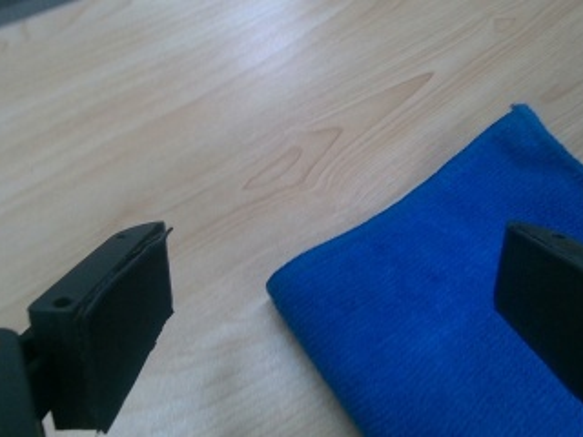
**How far is the cloth at pixel (x=450, y=301) from me, looking through this camera?**
I'd estimate 159 mm.

**i need the depth for the spot at pixel (x=350, y=232)**
169 mm.

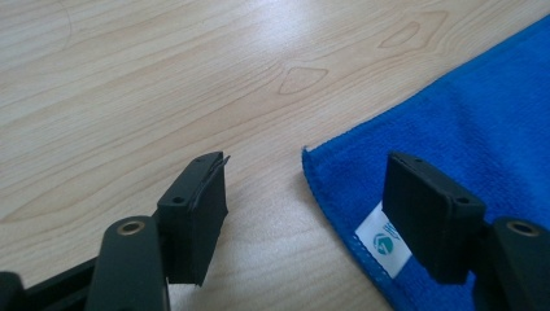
**How far is the towel at pixel (x=467, y=117) from me, looking through this camera?**
I'd estimate 138 mm.

**i need the depth for the spot at pixel (x=488, y=105)**
142 mm.

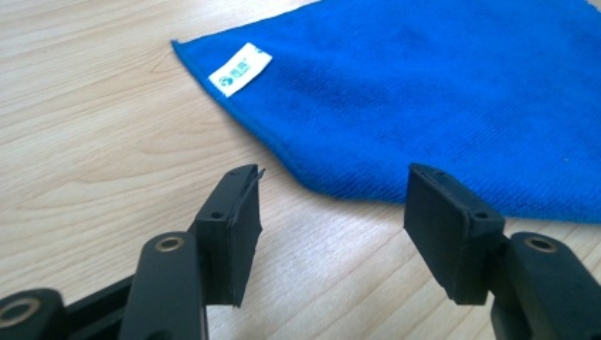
**How far is the spot at pixel (x=414, y=44) from me, looking through this camera?**
I'd estimate 207 mm.

**i need the depth for the spot at pixel (x=569, y=186)**
147 mm.

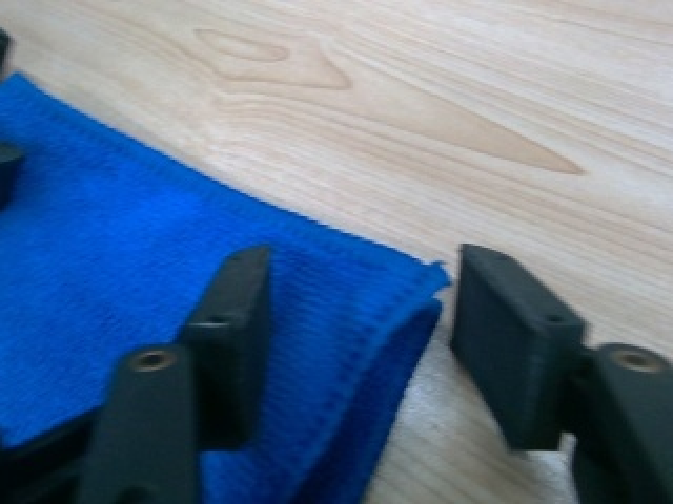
**How far is the cloth at pixel (x=93, y=274) from me, looking through this camera?**
I'd estimate 102 mm.

**i need the depth for the spot at pixel (x=160, y=379)**
61 mm.

